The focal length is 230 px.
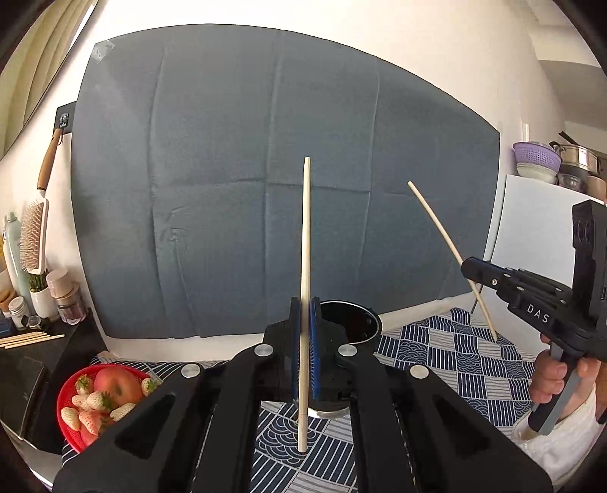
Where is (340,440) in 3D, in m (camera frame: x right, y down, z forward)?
(0.054, 0.281, 0.247)

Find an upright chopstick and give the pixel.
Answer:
(305, 243)

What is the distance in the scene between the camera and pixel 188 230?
357 mm

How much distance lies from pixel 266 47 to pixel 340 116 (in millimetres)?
190

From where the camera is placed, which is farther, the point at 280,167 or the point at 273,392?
the point at 280,167

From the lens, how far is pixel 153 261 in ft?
1.154

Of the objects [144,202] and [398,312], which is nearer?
[144,202]

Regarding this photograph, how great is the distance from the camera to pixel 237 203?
36.8cm

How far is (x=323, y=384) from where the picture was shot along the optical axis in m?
0.068

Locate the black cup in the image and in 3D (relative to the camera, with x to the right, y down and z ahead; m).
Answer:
[354,326], at (0.080, 0.122, 0.336)

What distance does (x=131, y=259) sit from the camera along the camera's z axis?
337mm

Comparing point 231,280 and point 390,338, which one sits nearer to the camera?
point 231,280

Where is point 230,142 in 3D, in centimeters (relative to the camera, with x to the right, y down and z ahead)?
(-11.5, -16.6, 33.4)

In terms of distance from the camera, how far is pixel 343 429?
0.874 feet

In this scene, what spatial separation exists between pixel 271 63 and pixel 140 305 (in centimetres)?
50.5

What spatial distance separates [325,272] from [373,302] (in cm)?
17.5

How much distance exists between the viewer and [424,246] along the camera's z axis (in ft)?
1.773

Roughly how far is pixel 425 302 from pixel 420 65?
0.660 metres

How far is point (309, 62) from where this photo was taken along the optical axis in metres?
0.322

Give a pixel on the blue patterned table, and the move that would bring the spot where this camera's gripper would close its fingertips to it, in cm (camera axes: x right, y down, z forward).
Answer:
(455, 364), offset (33.9, 22.6, 25.7)
